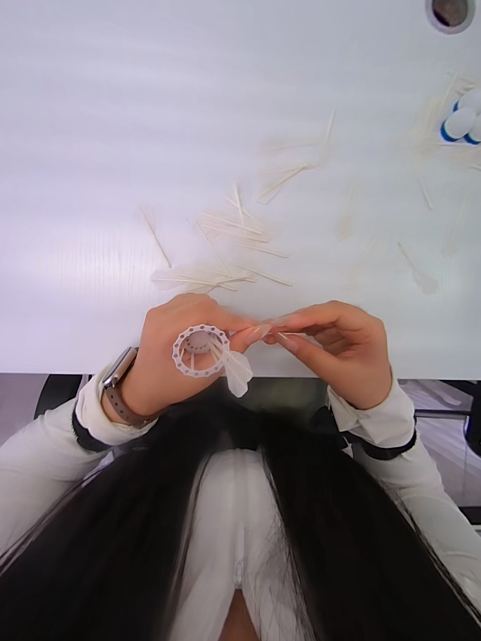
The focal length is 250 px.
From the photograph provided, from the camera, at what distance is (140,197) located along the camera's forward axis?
0.639 meters

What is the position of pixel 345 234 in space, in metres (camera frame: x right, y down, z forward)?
(0.116, -0.095, 0.282)

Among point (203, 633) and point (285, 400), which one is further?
point (285, 400)

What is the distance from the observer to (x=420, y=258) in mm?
287

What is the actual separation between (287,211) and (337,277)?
3.59 inches

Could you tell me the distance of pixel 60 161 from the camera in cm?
54.7

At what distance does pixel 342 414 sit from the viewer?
26.0cm

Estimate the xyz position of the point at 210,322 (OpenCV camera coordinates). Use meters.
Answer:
(-0.022, 0.001, 0.187)

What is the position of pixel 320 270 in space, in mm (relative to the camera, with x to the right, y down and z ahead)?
(88, -54, 279)

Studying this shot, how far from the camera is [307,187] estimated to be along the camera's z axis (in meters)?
0.279

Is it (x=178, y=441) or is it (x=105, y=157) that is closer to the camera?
(x=178, y=441)

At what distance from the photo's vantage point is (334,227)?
28.2cm

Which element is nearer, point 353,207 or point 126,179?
point 353,207

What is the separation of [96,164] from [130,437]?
23.75 inches

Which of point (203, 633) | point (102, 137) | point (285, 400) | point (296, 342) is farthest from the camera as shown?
point (102, 137)

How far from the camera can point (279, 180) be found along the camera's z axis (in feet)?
0.898

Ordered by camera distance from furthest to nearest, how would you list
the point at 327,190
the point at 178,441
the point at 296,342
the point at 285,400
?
the point at 285,400, the point at 178,441, the point at 327,190, the point at 296,342

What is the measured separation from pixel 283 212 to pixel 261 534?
291mm

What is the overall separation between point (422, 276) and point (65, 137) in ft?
2.279

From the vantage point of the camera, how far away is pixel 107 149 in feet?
1.814

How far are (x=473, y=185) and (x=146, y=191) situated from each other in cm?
62.3

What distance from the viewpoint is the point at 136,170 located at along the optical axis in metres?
0.597

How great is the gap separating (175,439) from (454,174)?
46.4 cm
